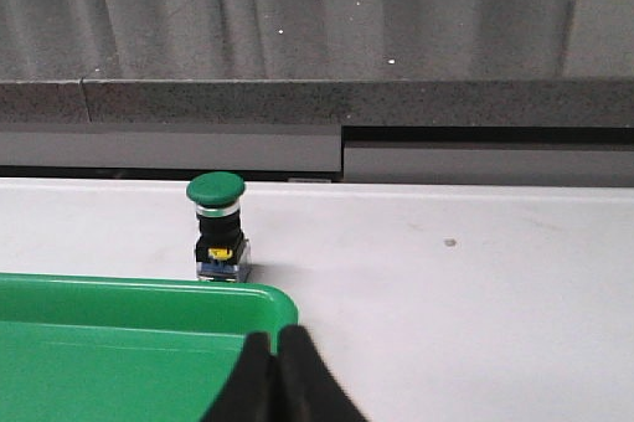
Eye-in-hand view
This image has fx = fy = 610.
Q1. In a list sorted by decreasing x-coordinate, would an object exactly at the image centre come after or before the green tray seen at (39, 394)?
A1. before

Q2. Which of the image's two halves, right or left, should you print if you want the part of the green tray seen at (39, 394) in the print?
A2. left

